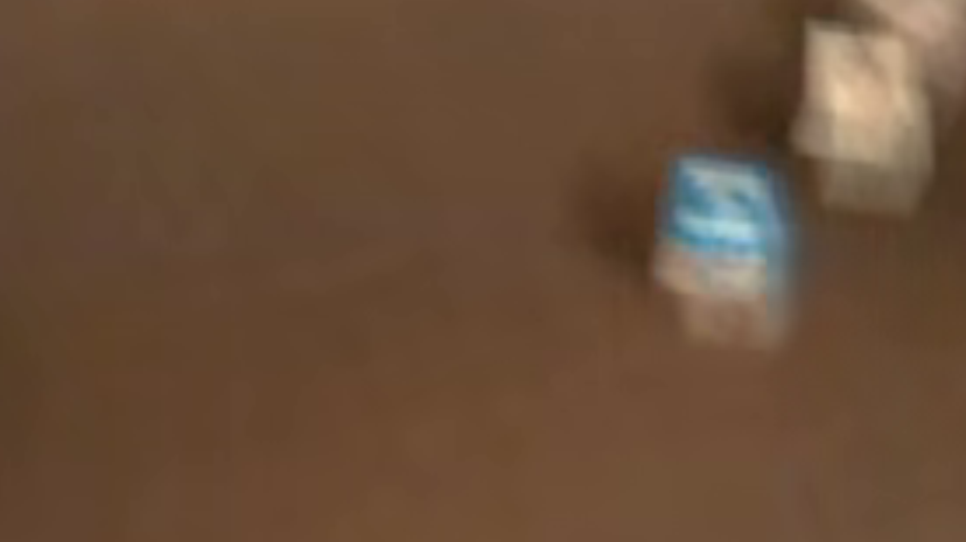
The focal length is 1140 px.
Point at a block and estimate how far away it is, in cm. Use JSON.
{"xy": [726, 208], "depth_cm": 33.4}
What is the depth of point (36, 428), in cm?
33.6
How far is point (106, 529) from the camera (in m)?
0.319
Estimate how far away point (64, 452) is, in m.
0.332
